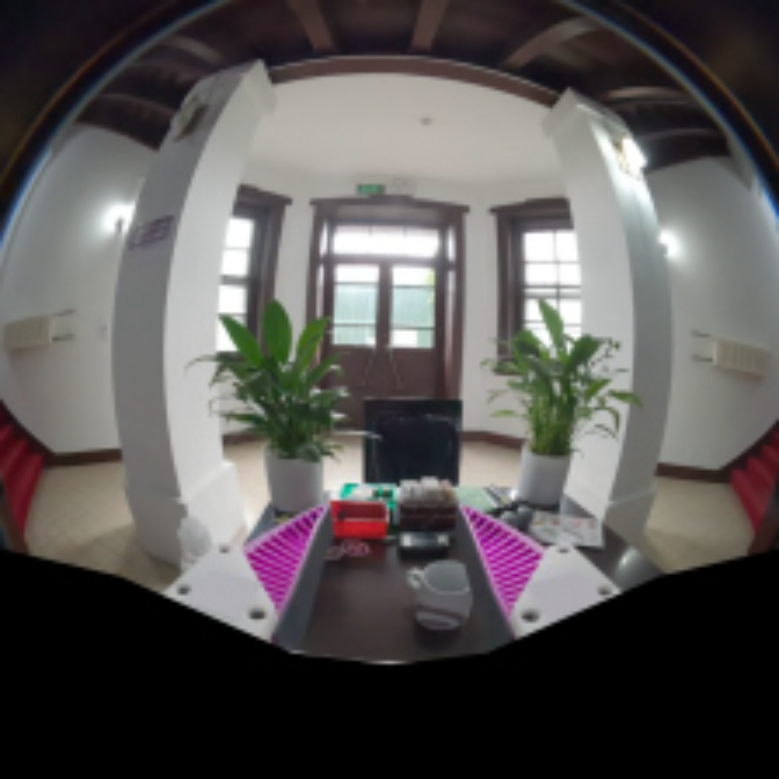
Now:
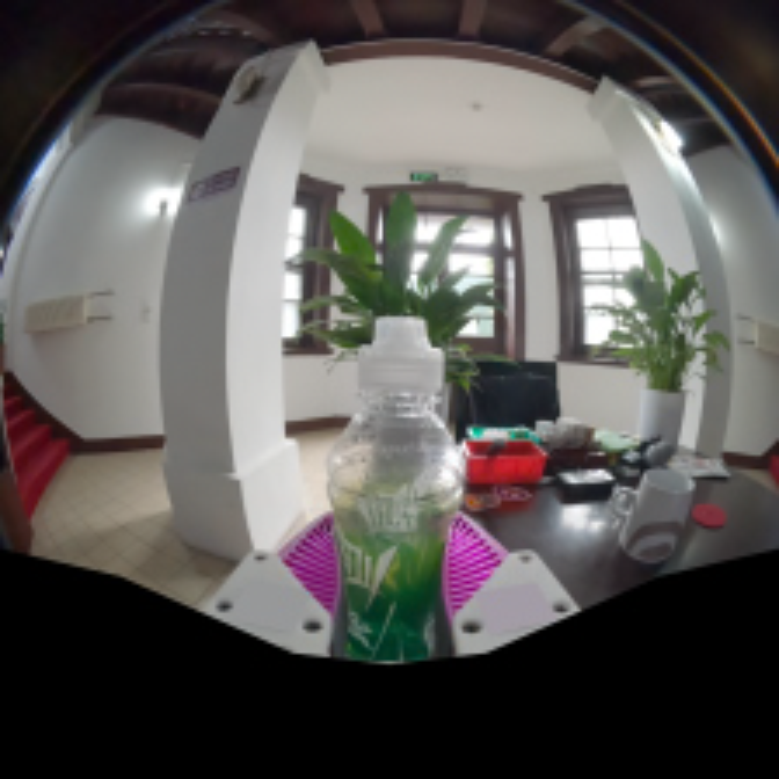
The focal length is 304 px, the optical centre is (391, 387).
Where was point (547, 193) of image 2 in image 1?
[495, 205]
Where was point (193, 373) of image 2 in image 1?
[141, 413]
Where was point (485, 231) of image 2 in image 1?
[429, 242]
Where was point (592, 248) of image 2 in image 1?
[538, 262]
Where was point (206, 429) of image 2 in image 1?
[155, 460]
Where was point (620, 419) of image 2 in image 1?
hidden
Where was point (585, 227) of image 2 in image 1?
[533, 241]
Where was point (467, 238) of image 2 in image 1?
[411, 249]
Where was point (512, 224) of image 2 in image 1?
[457, 237]
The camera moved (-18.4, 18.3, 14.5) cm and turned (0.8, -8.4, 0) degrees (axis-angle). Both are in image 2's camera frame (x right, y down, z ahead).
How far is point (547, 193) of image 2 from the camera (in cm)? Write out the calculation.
Same point in image 1: (495, 205)
Lens distortion: too large to triangulate
Depth by eye ≈ 282.7 cm
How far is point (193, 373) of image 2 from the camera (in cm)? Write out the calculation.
Same point in image 1: (141, 413)
Lens distortion: too large to triangulate
Depth by eye ≈ 100.8 cm
